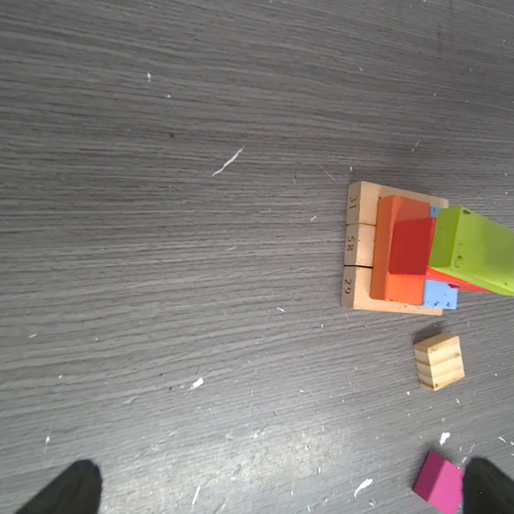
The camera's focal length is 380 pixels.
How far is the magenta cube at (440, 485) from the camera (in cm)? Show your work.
Physical span ≈ 2.9 cm
Endpoints: (429, 502), (454, 465)
Span in pixels = √((454 - 429)² + (502 - 465)²) = 45 px
Distance = focal length × physical span / span in pixels = 380 × 2.9 / 45 = 24.5 cm
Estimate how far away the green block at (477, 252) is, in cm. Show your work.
Physical span ≈ 3.3 cm
Endpoints: (466, 281), (490, 219)
Span in pixels = √((490 - 466)² + (281 - 219)²) = 66 px
Distance = focal length × physical span / span in pixels = 380 × 3.3 / 66 = 19.0 cm
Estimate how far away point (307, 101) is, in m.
0.235
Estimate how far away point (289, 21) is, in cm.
23.0
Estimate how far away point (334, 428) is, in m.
0.242
